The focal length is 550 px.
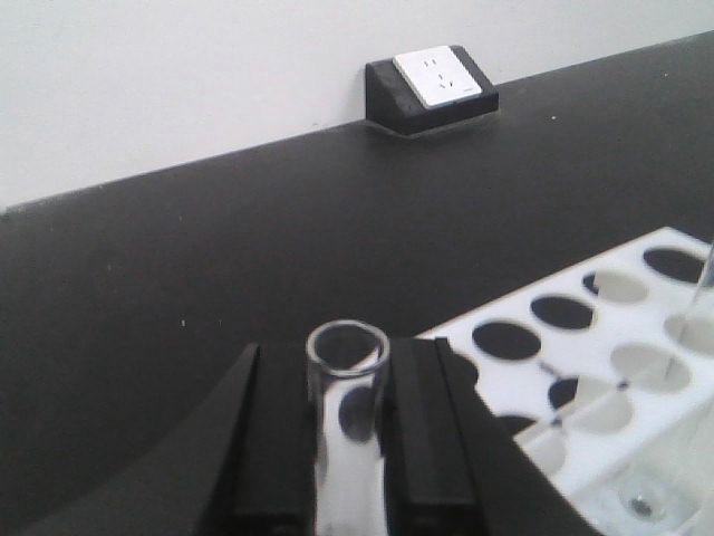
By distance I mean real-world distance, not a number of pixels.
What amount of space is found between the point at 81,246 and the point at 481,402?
0.448 metres

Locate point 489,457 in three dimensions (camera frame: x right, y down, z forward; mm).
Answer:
(21, 31, 81)

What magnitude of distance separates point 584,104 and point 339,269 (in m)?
0.474

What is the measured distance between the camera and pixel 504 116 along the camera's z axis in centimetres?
69.3

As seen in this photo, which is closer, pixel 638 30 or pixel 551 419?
pixel 551 419

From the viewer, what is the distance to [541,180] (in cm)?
52.9

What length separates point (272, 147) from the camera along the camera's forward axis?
646 mm

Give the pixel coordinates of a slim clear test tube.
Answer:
(348, 448)

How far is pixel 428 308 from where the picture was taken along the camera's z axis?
0.369 metres

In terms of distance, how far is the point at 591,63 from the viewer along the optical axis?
88.4 cm

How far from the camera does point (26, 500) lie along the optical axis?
0.850 ft

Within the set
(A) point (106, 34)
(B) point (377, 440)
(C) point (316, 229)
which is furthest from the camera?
(A) point (106, 34)

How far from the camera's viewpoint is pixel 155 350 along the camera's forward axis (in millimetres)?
348

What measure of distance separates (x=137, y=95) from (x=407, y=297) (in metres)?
0.364

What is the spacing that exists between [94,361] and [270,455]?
0.295m

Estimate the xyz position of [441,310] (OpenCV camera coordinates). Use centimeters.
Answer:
(6.5, 4.5, 36.6)

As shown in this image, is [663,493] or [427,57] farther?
[427,57]

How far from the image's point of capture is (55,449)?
0.285 metres
